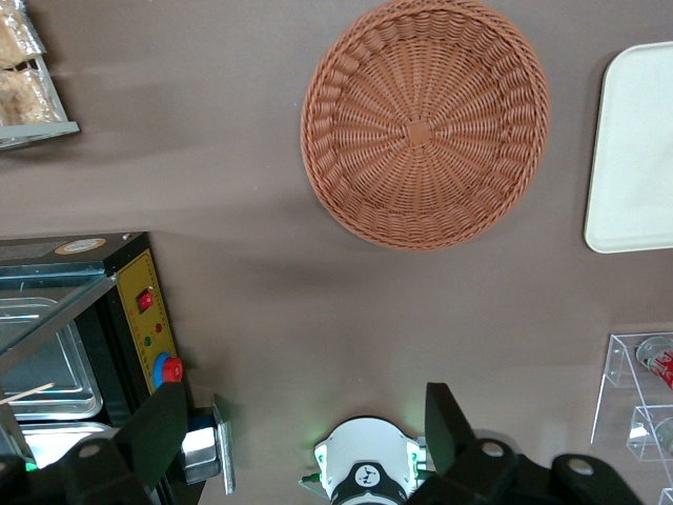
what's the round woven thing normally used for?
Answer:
holding bread, fruit or snacks
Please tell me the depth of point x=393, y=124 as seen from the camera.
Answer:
20.6 in
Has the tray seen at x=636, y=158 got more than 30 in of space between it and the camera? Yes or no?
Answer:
no
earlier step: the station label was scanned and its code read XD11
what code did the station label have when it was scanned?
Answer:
XD11
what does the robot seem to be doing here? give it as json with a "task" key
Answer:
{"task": "not certain, but the open gripper is over a table of food-related items, maybe about to pick something up or move it"}
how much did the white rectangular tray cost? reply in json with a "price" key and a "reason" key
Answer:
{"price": null, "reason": "can't tell, the photo doesn't show what it cost"}
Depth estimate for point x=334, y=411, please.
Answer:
28.2 in
